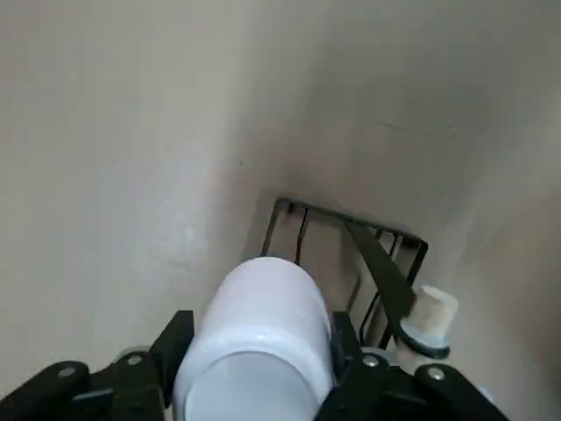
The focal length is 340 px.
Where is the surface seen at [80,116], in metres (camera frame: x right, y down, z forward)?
(-0.166, -0.082, 0.278)

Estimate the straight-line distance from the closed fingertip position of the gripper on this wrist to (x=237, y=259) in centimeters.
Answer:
14.7

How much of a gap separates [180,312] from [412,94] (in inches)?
9.32

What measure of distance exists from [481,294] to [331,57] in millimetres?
241

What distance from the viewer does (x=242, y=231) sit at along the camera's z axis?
0.294 meters

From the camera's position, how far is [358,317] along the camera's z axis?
0.308 m

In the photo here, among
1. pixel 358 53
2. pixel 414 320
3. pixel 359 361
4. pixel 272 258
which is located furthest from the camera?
pixel 358 53

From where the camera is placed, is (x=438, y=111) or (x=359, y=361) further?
(x=438, y=111)

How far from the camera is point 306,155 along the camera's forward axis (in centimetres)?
28.0

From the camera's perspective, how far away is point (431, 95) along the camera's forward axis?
26.8 centimetres

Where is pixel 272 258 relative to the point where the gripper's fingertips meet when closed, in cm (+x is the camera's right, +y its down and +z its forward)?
(0.3, -2.7, 2.9)

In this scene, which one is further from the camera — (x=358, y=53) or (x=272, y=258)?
(x=358, y=53)

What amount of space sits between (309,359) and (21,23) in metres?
0.327

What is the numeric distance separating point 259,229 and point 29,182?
202 mm

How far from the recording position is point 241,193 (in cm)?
28.8

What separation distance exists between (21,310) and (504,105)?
0.458m

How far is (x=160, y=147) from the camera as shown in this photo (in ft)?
0.924

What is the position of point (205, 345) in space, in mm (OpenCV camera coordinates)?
(-27, 46, 121)

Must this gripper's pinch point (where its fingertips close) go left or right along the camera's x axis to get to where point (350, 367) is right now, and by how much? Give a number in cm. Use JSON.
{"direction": "right", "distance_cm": 2.9}

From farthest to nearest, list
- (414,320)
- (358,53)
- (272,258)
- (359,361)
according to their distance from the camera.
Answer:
1. (358,53)
2. (272,258)
3. (414,320)
4. (359,361)

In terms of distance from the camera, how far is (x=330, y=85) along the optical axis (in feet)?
0.882

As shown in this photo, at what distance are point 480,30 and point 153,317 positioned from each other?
364 mm

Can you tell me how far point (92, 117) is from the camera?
278mm

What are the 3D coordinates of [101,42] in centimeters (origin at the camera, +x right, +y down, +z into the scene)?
(-14.3, -13.7, 26.6)

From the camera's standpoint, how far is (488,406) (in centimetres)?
8.4

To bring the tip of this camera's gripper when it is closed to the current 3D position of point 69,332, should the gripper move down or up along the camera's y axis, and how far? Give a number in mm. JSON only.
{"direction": "down", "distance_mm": 60}

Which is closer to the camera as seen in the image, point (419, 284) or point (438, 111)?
point (438, 111)
